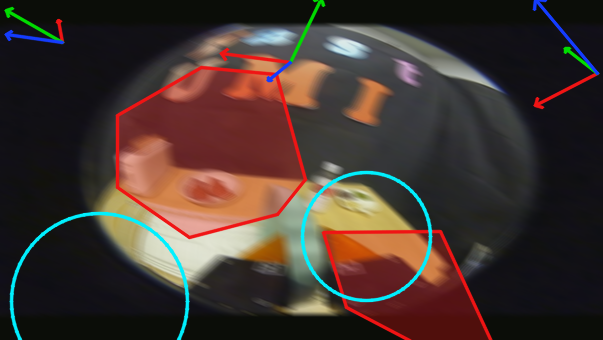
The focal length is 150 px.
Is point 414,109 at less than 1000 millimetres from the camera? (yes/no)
Yes.

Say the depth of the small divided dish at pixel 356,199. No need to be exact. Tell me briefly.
Somewhere near 548 millimetres.

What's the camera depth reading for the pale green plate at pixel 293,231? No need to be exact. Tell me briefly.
Close to 97 millimetres.

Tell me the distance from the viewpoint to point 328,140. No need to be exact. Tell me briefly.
I'd say 598 millimetres.

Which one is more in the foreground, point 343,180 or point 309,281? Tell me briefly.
Point 309,281 is closest.

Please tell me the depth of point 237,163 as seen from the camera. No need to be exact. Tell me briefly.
Somewhere near 574 millimetres.

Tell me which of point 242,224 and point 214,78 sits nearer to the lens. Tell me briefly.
It's point 242,224.

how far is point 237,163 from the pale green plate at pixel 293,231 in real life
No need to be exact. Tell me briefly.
556 millimetres

